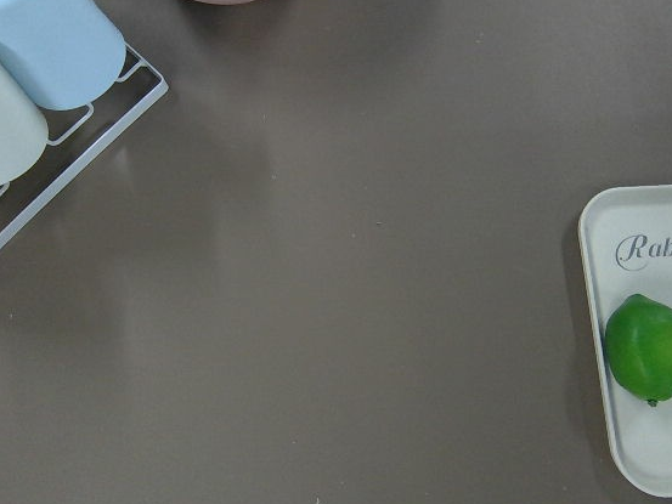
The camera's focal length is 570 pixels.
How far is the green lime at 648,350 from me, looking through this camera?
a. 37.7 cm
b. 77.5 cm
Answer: a. 37.7 cm
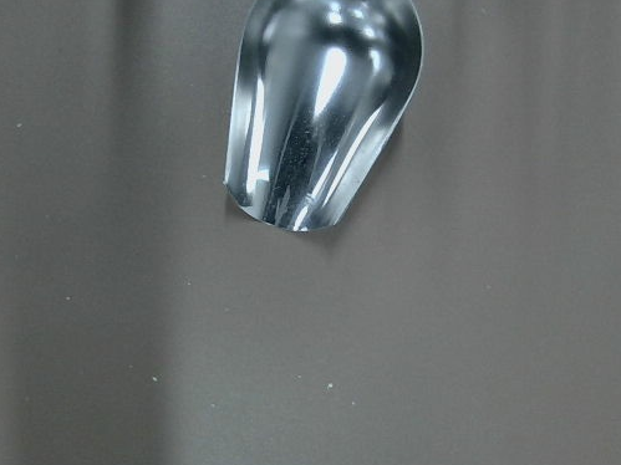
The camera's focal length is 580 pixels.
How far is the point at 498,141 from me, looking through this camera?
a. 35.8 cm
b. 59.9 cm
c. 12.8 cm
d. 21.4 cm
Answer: a. 35.8 cm
